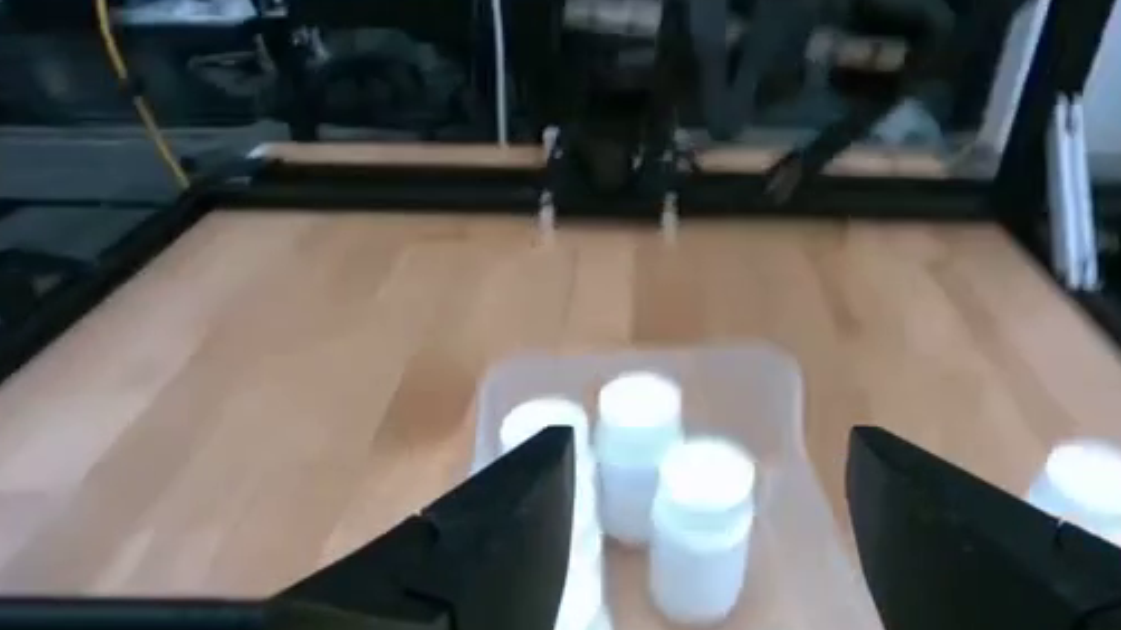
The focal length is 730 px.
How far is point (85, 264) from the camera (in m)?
0.515
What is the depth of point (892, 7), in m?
0.353
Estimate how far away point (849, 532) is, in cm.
35.2
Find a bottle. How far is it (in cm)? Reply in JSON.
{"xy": [704, 472], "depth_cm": 28.4}
